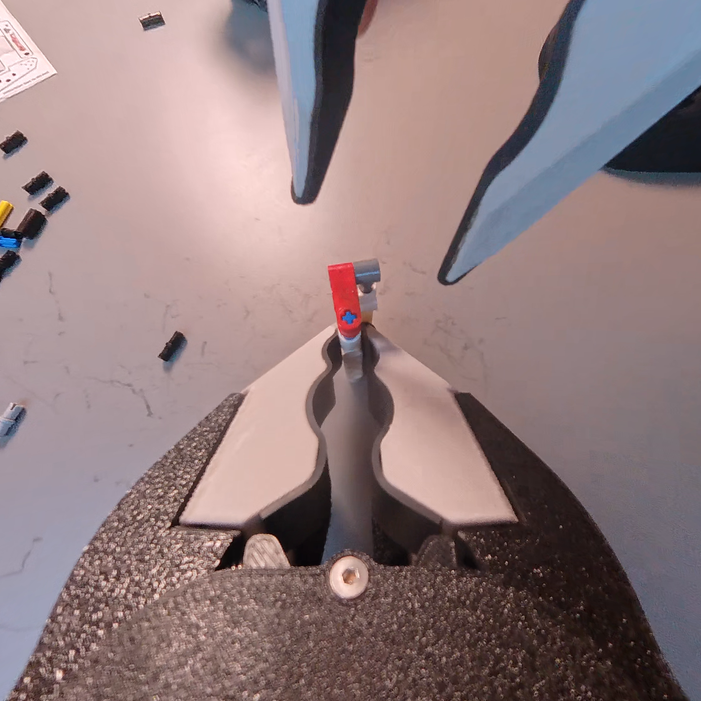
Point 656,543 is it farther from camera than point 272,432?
yes
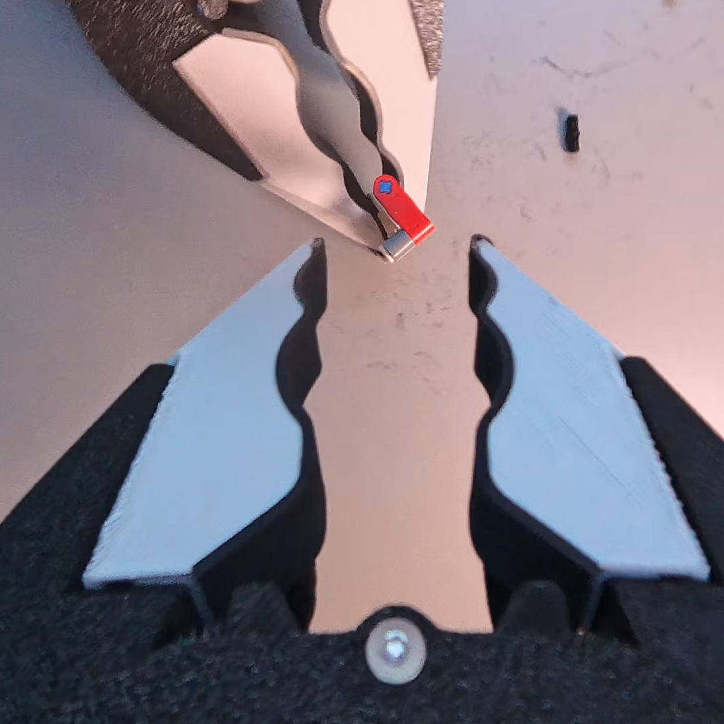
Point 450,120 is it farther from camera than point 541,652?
yes
